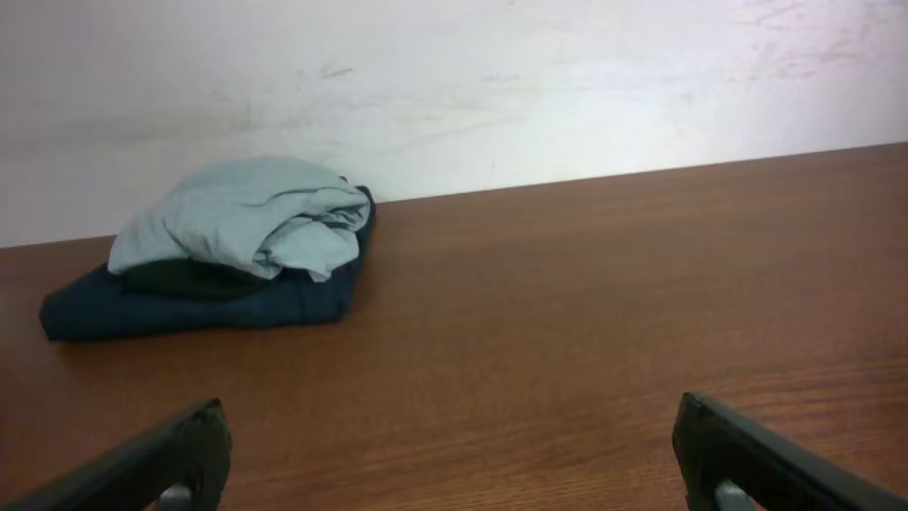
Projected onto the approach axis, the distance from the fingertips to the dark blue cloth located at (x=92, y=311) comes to 24.8 cm.
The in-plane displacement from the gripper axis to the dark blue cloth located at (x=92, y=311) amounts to 30.0 cm to the left and 13.5 cm down.
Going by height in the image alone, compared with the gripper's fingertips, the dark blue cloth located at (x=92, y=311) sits higher.
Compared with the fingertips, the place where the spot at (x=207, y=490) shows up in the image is lower.
